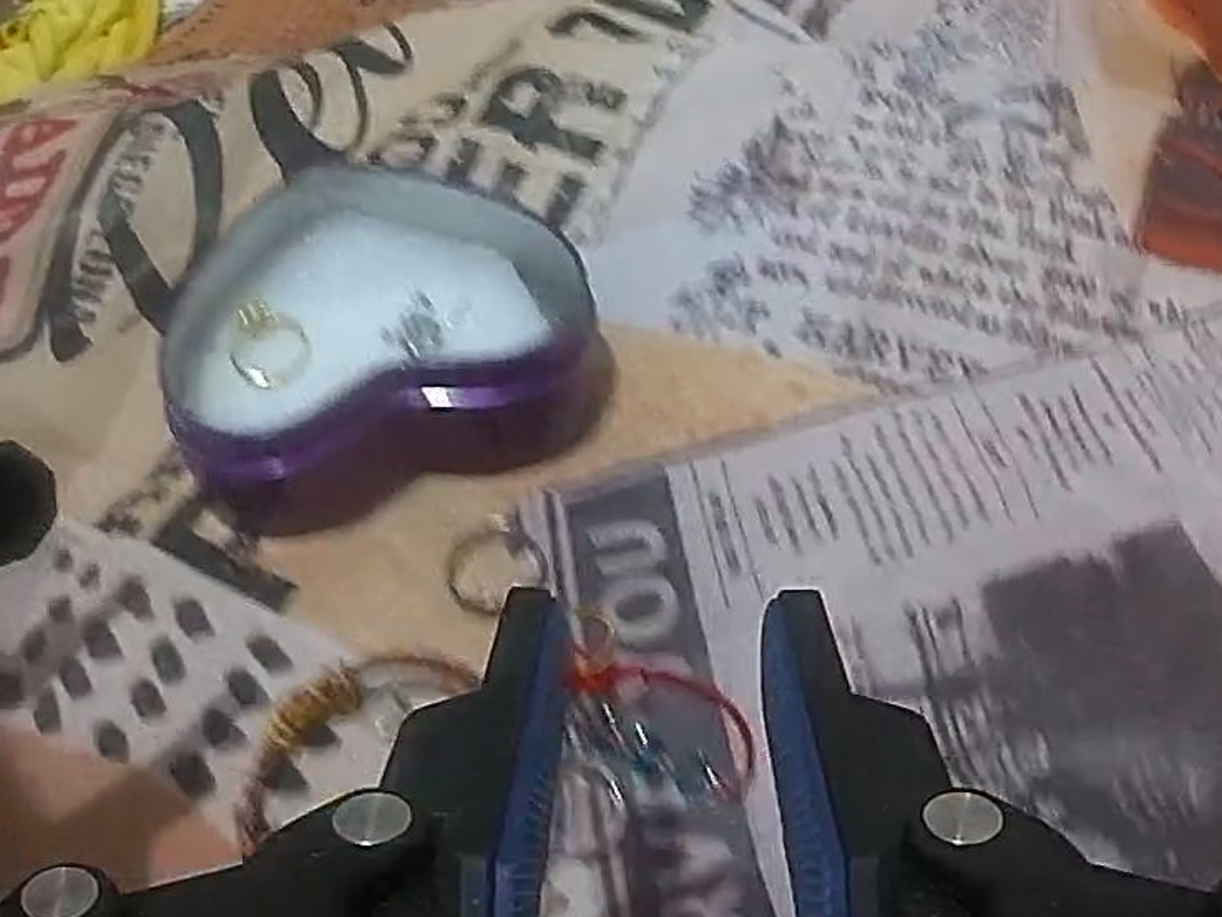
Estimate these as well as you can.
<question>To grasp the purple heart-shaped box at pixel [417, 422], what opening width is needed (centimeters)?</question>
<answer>9.9 cm.</answer>
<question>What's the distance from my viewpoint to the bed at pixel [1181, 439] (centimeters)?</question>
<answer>22.2 cm.</answer>
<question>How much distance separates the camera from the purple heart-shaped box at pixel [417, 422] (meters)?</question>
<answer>0.217 m.</answer>
